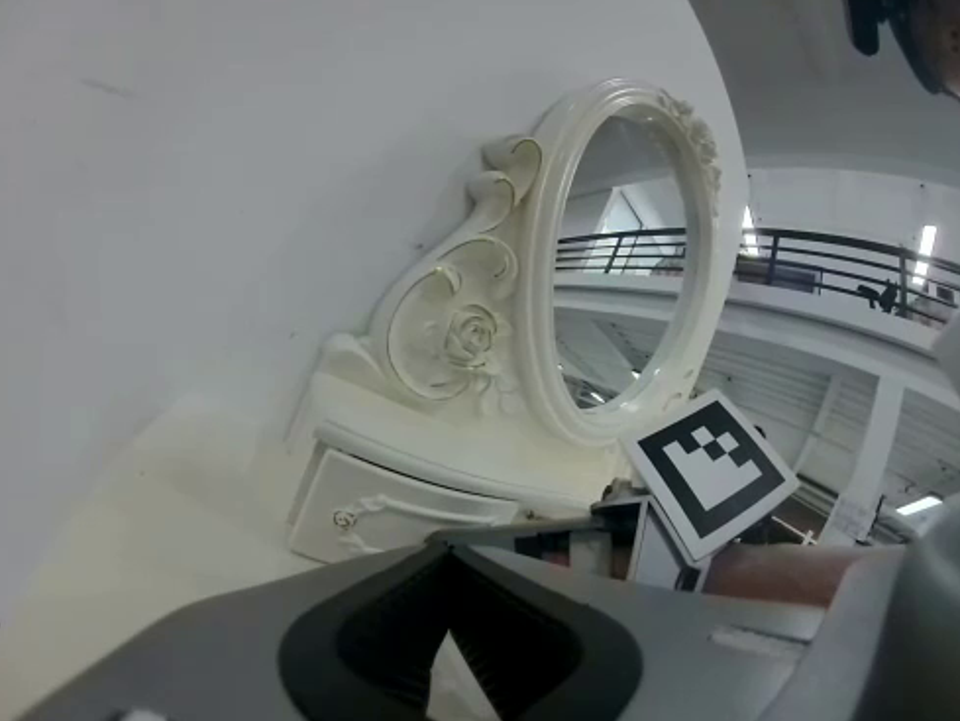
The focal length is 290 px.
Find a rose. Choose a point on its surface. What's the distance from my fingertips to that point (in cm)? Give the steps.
Where the fingertips would meet: at (467, 541), depth ~ 11.0 cm
Rose: at (472, 329), depth ~ 29.3 cm
Ahead = object depth - fingertip depth = 29.3 - 11.0 = 18.3 cm
Right of the fingertips ~ 1.7 cm
Down from the fingertips ~ -13.1 cm
Total distance = sqrt(ahead**2 + right**2 + down**2) = sqrt(18.3**2 + 1.7**2 + (-13.1)**2) = 22.6 cm
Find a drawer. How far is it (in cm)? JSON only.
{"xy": [358, 509], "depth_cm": 18.9}
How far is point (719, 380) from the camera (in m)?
3.19
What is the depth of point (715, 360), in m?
2.87
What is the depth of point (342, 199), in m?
0.24
